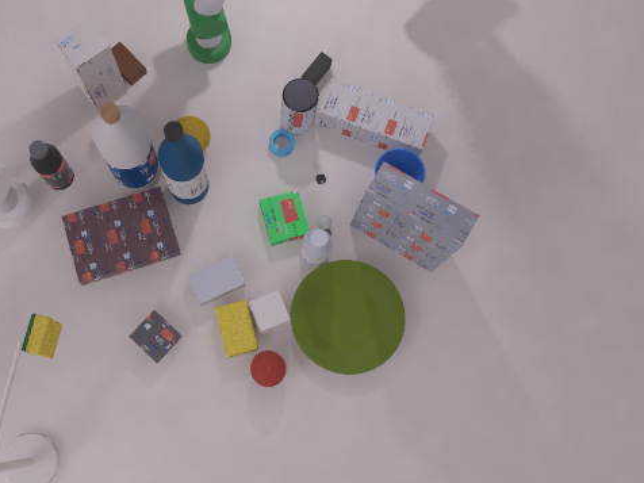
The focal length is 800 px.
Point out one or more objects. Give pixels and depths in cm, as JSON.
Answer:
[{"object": "box", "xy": [217, 280], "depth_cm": 143.3}, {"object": "book", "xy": [121, 236], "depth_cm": 143.2}, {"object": "block", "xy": [269, 311], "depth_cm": 140.2}]

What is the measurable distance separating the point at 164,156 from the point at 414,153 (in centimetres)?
45.3

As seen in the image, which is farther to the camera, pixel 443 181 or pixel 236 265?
pixel 443 181

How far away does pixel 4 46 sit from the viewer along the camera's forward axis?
5.014ft

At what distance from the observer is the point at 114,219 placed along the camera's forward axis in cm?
143.7

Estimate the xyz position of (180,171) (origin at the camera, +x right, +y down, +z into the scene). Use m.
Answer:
(-0.234, -0.116, 1.299)

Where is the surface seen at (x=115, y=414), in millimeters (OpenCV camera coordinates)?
(-366, 308, 1396)

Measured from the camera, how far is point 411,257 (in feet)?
4.848

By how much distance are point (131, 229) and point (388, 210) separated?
0.474 m

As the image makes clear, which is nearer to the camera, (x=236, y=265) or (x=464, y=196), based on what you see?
(x=236, y=265)

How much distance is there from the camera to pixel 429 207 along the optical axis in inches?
50.74

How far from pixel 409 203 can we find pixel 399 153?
0.200m

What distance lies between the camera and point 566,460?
1.445m

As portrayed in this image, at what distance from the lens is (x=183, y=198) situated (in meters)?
1.446

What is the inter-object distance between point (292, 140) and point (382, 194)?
11.62 inches

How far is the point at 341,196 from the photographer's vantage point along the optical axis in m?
1.516

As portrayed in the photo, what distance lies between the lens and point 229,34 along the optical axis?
1.534 meters
